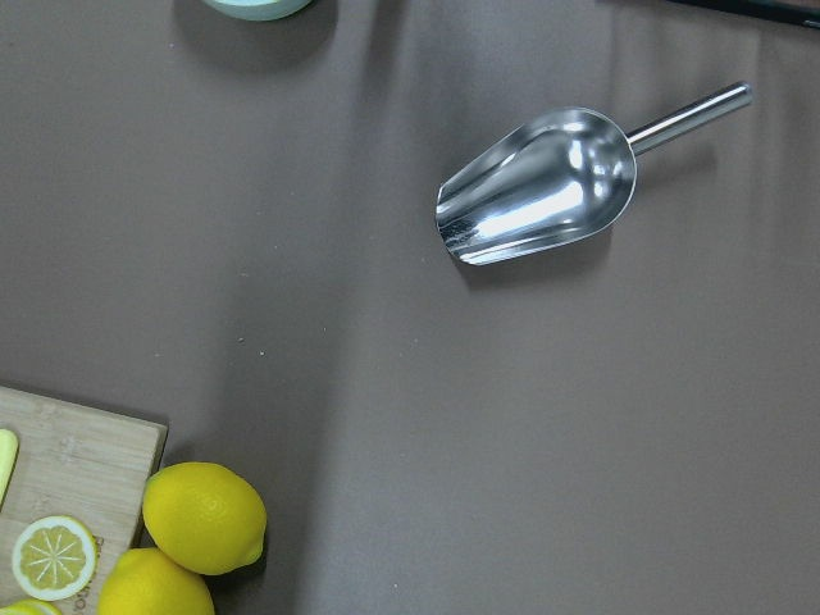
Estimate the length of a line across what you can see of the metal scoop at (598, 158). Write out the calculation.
Physical span ≈ 24.0 cm
Opposite edges: (442, 237), (748, 84)
Span in the image = √((748 - 442)² + (237 - 84)²) = 342 px
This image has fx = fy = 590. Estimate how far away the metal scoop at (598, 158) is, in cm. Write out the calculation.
Distance = focal length × physical span / span in the image = 590 × 24.0 / 342 = 41.4 cm
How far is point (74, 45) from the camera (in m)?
0.480
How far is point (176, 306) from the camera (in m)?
0.457
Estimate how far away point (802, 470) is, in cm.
44.5
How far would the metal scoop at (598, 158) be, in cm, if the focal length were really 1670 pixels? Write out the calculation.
Distance = focal length × physical span / span in the image = 1670 × 24.0 / 342 = 117.2 cm
